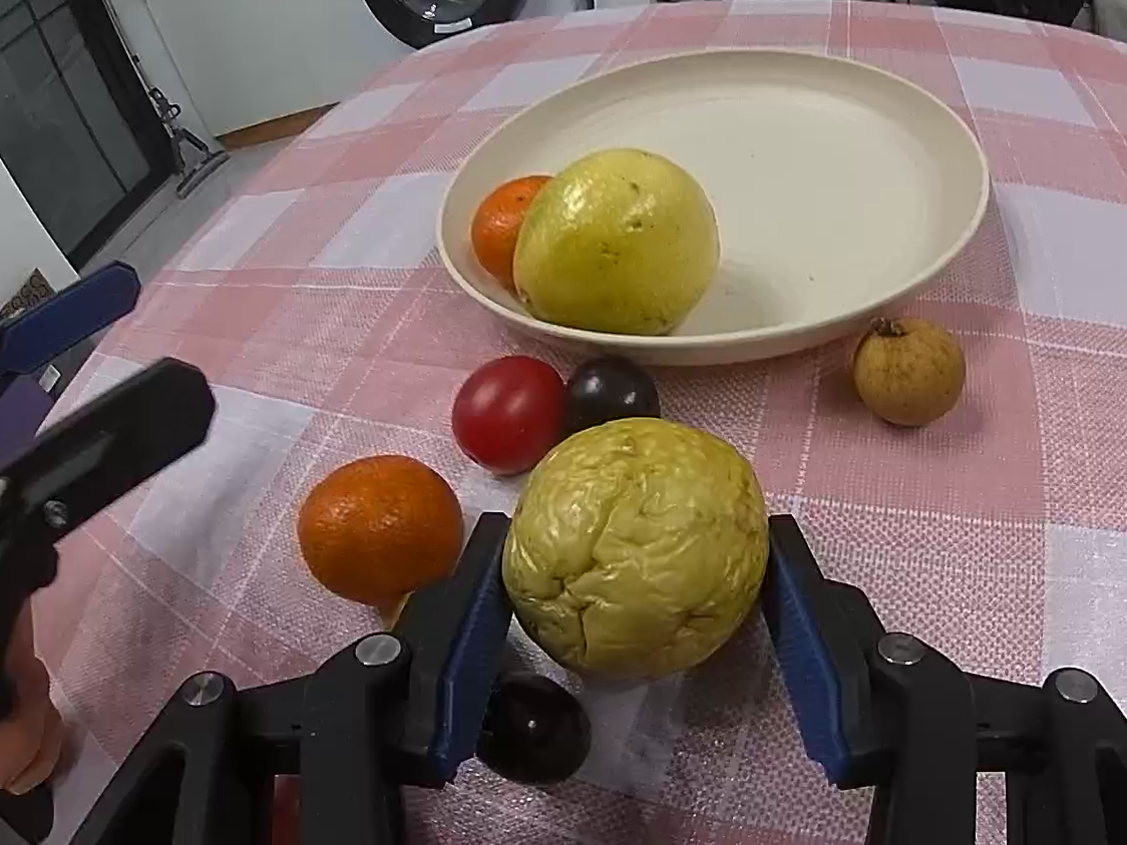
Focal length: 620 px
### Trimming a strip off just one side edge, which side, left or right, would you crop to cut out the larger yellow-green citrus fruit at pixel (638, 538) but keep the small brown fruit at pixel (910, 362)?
left

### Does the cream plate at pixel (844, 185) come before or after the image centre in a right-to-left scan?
before

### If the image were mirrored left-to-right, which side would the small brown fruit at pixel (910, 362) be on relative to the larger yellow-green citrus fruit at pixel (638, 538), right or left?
left

